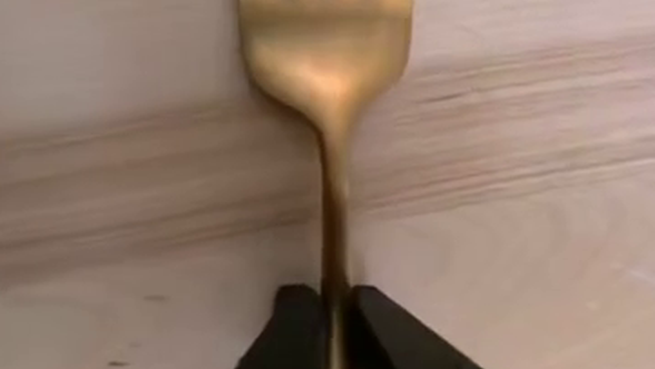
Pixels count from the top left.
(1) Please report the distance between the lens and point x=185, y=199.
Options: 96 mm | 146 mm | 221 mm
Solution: 96 mm
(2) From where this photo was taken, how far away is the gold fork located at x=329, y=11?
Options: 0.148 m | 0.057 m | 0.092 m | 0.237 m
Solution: 0.092 m
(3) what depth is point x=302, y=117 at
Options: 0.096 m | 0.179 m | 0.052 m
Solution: 0.096 m
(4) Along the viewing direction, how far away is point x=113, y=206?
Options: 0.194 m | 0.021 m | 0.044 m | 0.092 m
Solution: 0.092 m
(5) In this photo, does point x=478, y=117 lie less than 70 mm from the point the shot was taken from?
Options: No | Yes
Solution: No
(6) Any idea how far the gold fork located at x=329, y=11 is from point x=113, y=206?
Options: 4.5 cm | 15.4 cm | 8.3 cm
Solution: 4.5 cm
